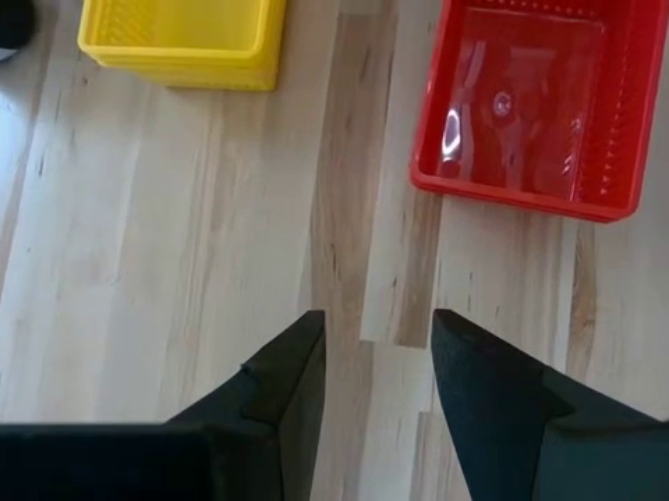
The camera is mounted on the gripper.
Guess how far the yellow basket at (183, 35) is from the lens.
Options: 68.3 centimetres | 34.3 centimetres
34.3 centimetres
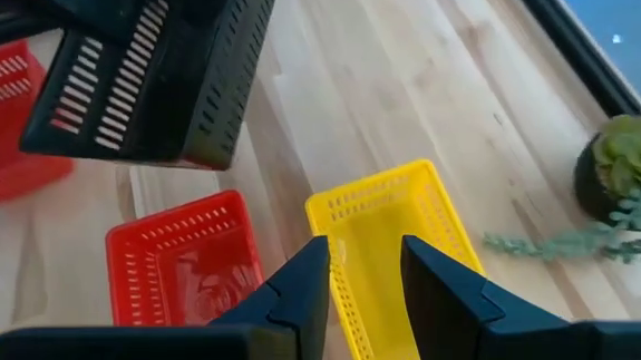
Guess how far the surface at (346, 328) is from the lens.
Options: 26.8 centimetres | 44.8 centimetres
26.8 centimetres
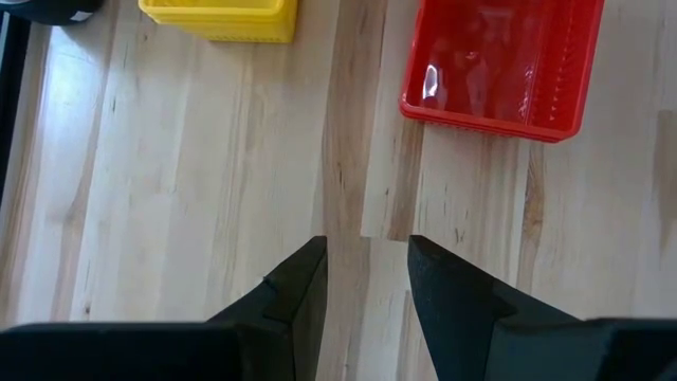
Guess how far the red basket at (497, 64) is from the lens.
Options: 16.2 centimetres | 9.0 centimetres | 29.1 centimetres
29.1 centimetres
